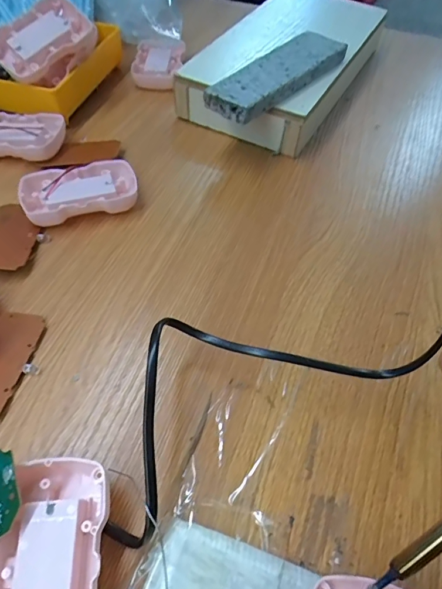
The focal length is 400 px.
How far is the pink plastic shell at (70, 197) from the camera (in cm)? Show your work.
Edge pixels: (19, 204), (137, 180)
True size ≈ 9.7 cm
Size in pixels = √((137 − 19)² + (204 − 180)²) = 120 px
Distance from the camera = focal length × true size ÷ size in pixels = 400 × 9.7 ÷ 120 = 32.3 cm
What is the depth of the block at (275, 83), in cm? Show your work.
Edge pixels: (213, 111), (336, 40)
True size ≈ 12.7 cm
Size in pixels = √((336 − 213)² + (111 − 40)²) = 142 px
Distance from the camera = focal length × true size ÷ size in pixels = 400 × 12.7 ÷ 142 = 35.8 cm
